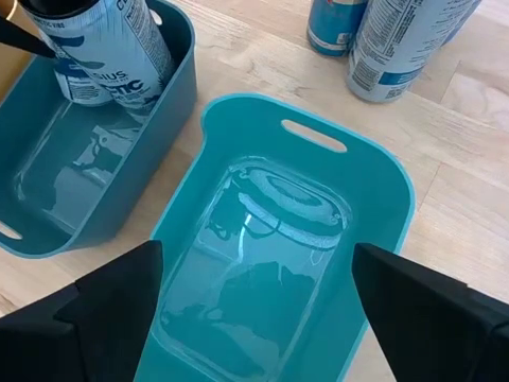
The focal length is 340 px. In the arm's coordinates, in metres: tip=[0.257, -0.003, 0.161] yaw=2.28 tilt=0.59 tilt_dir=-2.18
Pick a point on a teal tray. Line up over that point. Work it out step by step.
Teal tray: at (283, 197)
Going straight down, the gripper lands at: (275, 261)
Gap right in the image ≈ 0.007 m
Gap up in the image ≈ 0.052 m
Image right, in the arm's axes = (cos(yaw), sin(yaw)) = (cos(2.28), sin(2.28)) = (-0.651, 0.759)
Image up, in the arm's axes = (-sin(yaw), cos(yaw)) = (-0.759, -0.651)
Move = gap right · image right + gap up · image up = 0.007 · (-0.651, 0.759) + 0.052 · (-0.759, -0.651) = (-0.044, -0.029) m
Target = tip + move = (0.257, -0.003) + (-0.044, -0.029) = (0.213, -0.032) m
Distance to move = √((-0.044)² + (-0.029)²) = 0.053 m
Lined up already (within 0.02 m)? 0.053 ≥ 0.02, so no
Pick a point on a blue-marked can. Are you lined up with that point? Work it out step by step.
Blue-marked can: at (335, 17)
Going straight down, the gripper lands at: (275, 261)
Gap right in the image ≈ 0.052 m
Gap up in the image ≈ 0.183 m
Image right, in the arm's axes = (cos(yaw), sin(yaw)) = (cos(2.28), sin(2.28)) = (-0.651, 0.759)
Image up, in the arm's axes = (-sin(yaw), cos(yaw)) = (-0.759, -0.651)
Move = gap right · image right + gap up · image up = 0.052 · (-0.651, 0.759) + 0.183 · (-0.759, -0.651) = (-0.173, -0.080) m
Target = tip + move = (0.257, -0.003) + (-0.173, -0.080) = (0.084, -0.083) m
Distance to move = √((-0.173)² + (-0.080)²) = 0.191 m
Lined up (within 0.02 m)? 0.191 ≥ 0.02, so no
